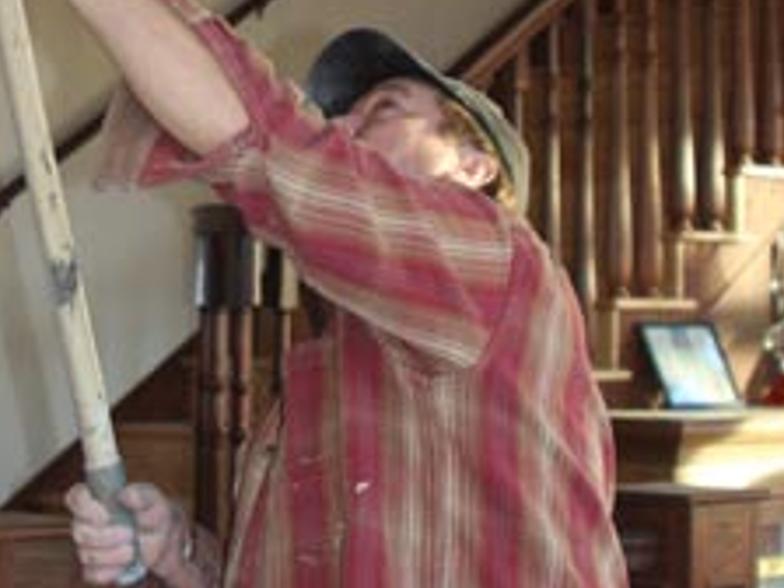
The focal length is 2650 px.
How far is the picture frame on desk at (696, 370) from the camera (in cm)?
729.7
